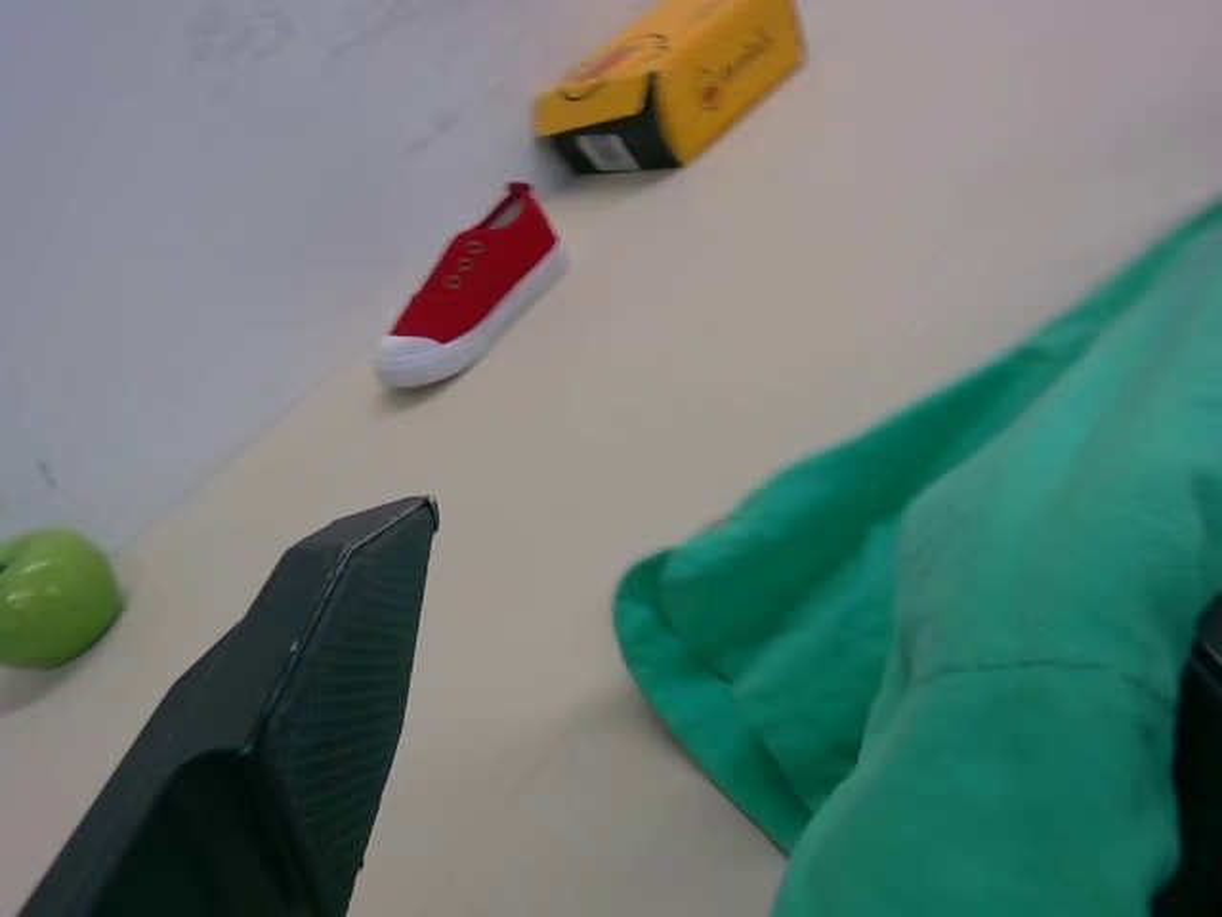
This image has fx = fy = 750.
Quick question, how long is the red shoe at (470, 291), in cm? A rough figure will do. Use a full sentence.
The physical length of the red shoe at (470, 291) comes to roughly 16 cm.
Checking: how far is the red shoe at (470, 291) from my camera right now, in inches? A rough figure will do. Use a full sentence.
The z-distance from the camera to the red shoe at (470, 291) is 20 in.
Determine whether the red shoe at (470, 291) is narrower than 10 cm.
yes
